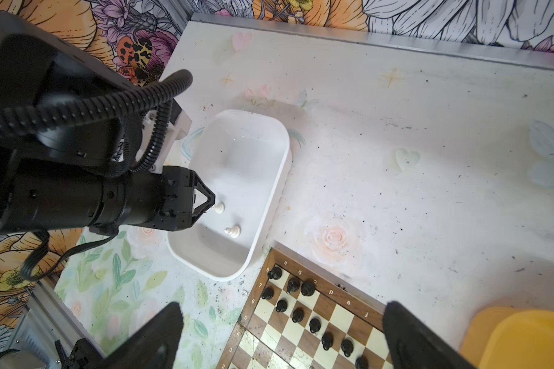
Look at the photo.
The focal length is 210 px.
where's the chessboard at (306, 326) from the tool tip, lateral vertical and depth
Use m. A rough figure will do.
right: 0.03 m, down: 0.20 m, forward: 0.12 m

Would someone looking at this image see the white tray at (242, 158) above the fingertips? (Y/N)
Y

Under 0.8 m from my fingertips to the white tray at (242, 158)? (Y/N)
Y

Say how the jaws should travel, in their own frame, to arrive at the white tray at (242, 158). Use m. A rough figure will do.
left: 0.07 m, down: 0.03 m, forward: 0.32 m

